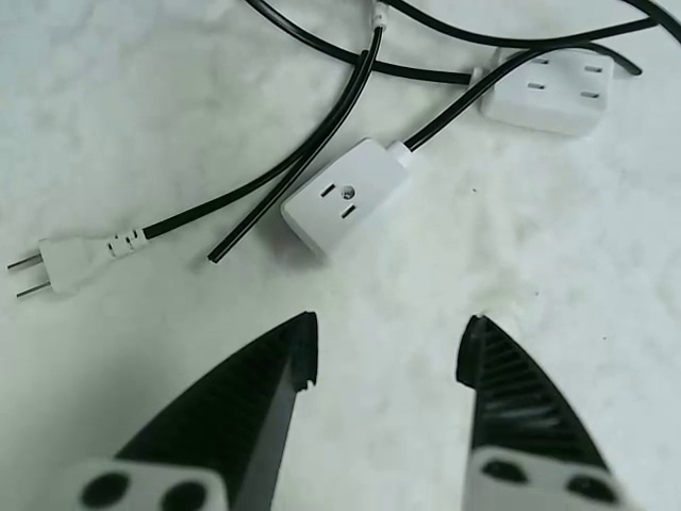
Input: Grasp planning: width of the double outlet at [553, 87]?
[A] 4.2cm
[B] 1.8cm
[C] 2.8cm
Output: [A]
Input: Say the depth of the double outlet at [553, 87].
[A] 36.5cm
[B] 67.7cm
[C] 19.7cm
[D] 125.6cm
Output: [C]
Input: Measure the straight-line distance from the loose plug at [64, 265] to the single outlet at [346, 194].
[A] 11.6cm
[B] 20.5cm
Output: [A]
